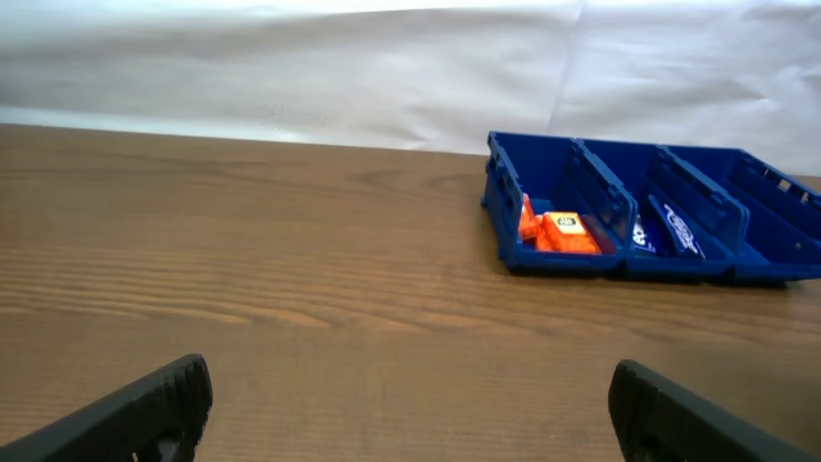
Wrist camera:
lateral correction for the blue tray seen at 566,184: Right.
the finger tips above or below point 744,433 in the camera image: Above.
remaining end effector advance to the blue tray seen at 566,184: 37.7 cm.
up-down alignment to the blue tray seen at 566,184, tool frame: 8.5 cm down.
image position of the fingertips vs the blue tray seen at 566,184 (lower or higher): Lower.
